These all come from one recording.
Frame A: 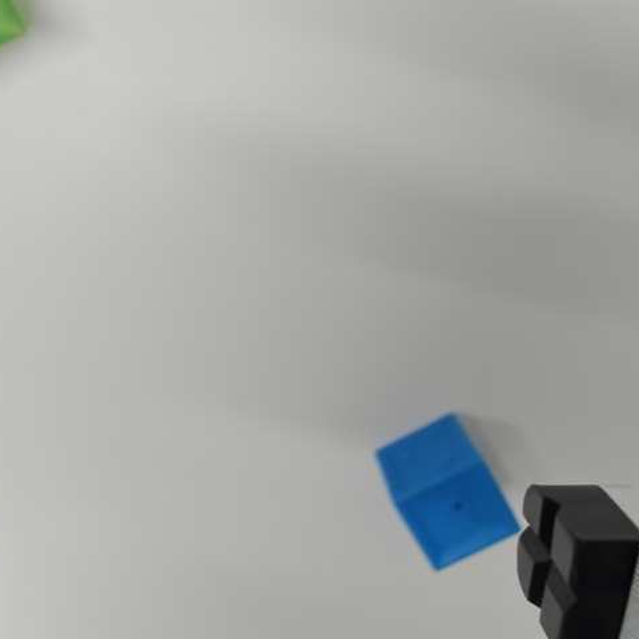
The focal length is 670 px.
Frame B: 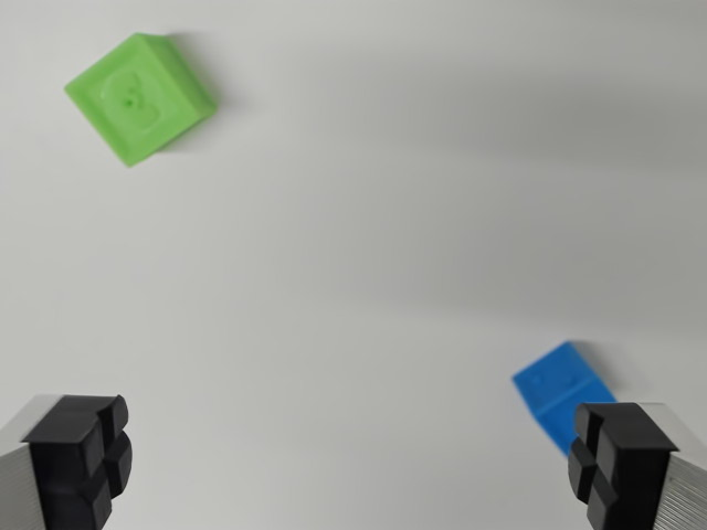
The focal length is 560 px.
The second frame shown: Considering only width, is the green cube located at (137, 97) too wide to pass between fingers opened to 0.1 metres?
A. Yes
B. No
B
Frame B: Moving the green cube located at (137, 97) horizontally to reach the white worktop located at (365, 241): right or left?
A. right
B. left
A
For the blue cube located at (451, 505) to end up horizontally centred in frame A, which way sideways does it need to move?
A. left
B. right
A
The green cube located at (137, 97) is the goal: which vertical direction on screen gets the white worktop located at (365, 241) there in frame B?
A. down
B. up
B
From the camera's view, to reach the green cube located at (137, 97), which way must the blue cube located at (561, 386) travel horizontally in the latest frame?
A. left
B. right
A
